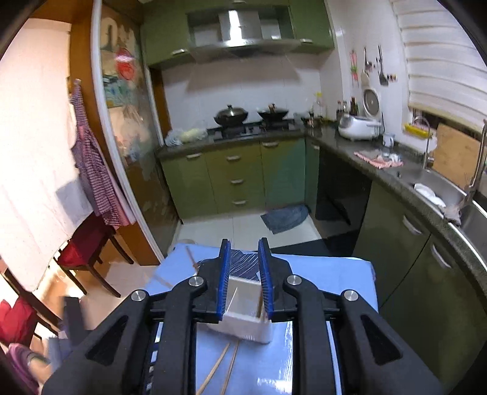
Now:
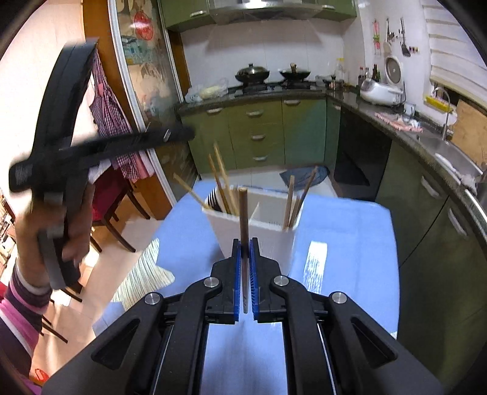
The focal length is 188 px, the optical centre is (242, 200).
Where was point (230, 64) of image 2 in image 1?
[210, 105]
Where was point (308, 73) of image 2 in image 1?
[286, 112]
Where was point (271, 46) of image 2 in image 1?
[249, 84]
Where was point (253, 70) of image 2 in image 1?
[231, 112]
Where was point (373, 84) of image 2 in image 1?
[352, 119]
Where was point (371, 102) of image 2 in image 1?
[350, 138]
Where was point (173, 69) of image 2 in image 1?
[154, 110]
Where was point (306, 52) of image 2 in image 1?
[284, 90]
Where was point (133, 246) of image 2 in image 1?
[118, 291]
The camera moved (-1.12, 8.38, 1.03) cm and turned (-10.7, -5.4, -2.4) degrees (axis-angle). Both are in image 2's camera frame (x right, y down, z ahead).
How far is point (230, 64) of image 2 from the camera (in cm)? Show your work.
Same point in image 1: (210, 105)
Lens distortion: too large to triangulate
Depth ≈ 156.8 cm
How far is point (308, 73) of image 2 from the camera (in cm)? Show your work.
Same point in image 1: (286, 112)
Lens distortion: too large to triangulate
Depth ≈ 132.4 cm
